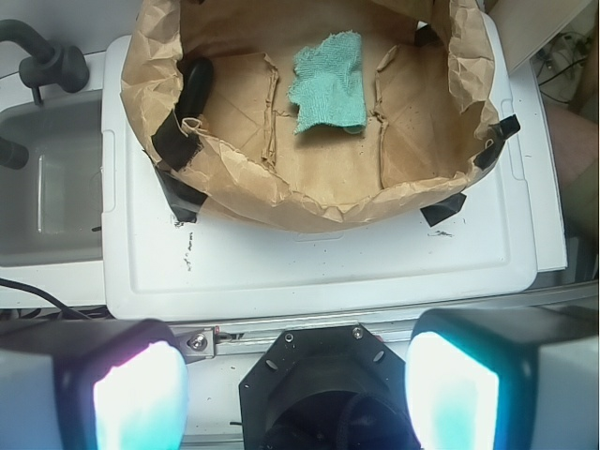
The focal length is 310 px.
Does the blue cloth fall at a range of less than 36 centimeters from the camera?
Yes.
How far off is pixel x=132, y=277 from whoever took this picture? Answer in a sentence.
The photo places pixel x=132, y=277 at a depth of 29.2 centimeters.
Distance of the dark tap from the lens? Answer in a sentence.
In this image, the depth of the dark tap is roughly 26.7 centimeters.
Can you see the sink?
Yes.
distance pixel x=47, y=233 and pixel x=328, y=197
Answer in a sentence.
The real-world distance between pixel x=47, y=233 and pixel x=328, y=197 is approximately 29.1 centimeters.
